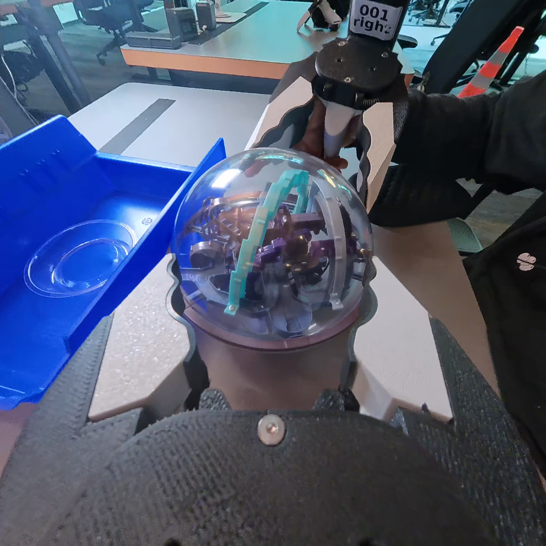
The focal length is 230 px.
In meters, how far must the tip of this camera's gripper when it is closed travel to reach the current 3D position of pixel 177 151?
0.401

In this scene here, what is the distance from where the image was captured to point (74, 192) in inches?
12.18

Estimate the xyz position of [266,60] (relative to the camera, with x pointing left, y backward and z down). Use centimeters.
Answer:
(1.7, -57.3, -53.2)

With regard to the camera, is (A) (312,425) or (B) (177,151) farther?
(B) (177,151)

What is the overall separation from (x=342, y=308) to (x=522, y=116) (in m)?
0.376

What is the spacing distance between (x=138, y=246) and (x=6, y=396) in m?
0.102

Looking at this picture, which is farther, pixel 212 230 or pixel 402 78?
pixel 402 78

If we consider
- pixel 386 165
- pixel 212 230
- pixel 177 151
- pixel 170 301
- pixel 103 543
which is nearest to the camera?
pixel 103 543

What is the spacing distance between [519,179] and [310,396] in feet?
1.306

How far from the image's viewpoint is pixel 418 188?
0.354m

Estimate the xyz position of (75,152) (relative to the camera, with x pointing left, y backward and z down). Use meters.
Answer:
(0.262, -0.304, -0.160)

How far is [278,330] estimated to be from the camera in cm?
13.8

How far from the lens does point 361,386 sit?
68 millimetres

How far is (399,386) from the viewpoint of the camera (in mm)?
63

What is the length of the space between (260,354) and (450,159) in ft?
1.264

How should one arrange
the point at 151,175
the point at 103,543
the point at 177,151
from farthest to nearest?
the point at 177,151, the point at 151,175, the point at 103,543

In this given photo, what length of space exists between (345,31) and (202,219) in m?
1.113

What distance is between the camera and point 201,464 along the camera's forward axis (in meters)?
0.045

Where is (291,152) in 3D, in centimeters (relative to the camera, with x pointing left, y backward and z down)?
(-1.3, -15.4, -8.1)

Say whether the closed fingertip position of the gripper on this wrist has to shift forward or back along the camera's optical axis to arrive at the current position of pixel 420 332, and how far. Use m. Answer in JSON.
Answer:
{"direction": "back", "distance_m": 0.074}

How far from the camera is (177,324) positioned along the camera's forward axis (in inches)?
3.20

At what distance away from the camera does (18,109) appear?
32.7 centimetres

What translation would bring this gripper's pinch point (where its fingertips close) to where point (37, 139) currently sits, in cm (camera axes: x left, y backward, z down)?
(27.0, -11.0, -13.9)

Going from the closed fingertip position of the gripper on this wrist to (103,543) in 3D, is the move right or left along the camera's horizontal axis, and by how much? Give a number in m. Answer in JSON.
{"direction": "left", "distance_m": 0.027}

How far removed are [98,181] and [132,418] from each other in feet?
1.313

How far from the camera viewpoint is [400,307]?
0.294ft

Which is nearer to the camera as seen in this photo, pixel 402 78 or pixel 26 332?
pixel 402 78
